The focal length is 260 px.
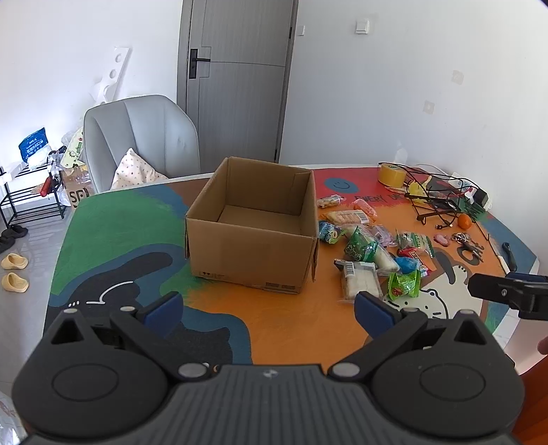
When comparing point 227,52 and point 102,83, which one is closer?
point 102,83

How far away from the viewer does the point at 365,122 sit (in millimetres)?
1257

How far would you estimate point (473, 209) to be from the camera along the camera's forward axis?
2.245 ft

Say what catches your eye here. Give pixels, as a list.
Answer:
- open brown cardboard box (252, 225)

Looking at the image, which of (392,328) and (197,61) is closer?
(392,328)

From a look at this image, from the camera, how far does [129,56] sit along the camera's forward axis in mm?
1323

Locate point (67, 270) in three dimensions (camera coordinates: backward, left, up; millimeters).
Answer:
(-309, 321, -72)

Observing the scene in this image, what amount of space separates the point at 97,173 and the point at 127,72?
1221 millimetres

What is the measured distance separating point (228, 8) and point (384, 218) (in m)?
1.85

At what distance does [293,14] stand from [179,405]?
2.27m

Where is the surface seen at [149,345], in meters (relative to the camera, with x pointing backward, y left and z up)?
(-0.066, 0.037, -0.037)

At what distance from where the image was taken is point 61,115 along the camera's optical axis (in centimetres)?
129.0

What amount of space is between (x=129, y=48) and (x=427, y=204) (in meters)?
1.92

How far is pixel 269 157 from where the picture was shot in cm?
226.4

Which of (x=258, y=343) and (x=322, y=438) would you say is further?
(x=258, y=343)

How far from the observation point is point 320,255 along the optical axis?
1.359 ft

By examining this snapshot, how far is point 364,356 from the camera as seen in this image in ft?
0.21

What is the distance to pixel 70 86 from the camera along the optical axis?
1.22m
